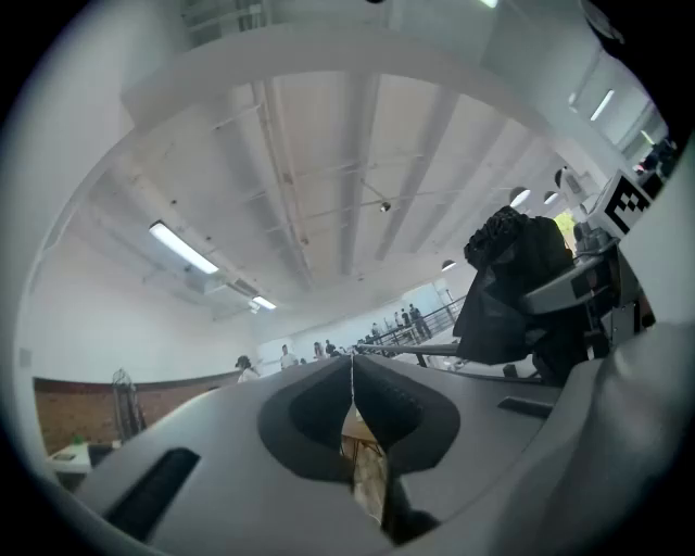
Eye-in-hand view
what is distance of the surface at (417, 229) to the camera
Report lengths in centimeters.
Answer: Its depth is about 460.0 centimeters.
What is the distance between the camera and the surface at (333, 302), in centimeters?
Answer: Around 520.2 centimeters.
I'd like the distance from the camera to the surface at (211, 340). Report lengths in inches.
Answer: It's about 114.8 inches away.
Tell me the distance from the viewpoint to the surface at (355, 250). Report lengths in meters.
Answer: Maybe 4.273 meters.
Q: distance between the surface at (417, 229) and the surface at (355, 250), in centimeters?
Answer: Approximately 203.5 centimeters.
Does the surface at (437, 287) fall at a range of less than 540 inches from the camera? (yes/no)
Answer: yes
